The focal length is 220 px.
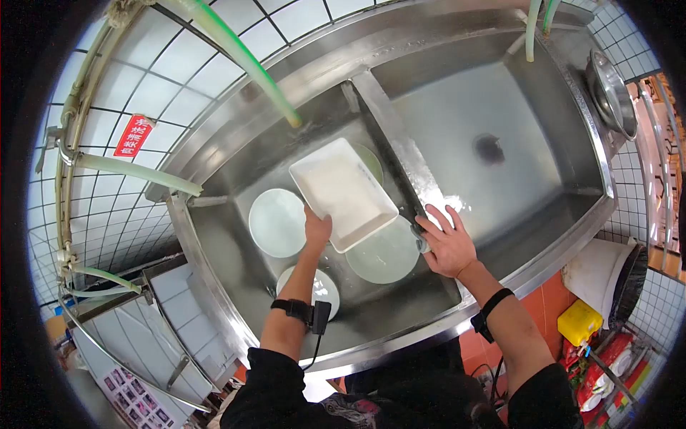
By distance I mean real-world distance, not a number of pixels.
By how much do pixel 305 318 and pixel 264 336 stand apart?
0.090m

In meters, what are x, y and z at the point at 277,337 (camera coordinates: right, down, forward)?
(-0.149, 0.203, 0.326)

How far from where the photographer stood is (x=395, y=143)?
17.30 inches

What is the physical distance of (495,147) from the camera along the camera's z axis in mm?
649

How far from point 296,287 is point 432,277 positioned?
1.453ft

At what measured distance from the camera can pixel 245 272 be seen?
2.391 feet

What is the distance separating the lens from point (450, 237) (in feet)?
1.412

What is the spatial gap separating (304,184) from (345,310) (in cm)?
45.3

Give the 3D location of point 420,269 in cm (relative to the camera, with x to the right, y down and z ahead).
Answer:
(18.9, 15.5, 68.7)

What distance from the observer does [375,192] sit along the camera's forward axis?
24.89 inches

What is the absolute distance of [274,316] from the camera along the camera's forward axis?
14.12 inches

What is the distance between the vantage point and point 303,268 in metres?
0.440

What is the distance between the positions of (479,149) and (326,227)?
59.4 cm

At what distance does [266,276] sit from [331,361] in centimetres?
39.9

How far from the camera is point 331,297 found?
0.748m

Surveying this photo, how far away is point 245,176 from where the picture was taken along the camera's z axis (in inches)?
27.88

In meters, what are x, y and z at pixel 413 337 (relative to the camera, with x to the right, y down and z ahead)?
(0.128, 0.290, 0.486)
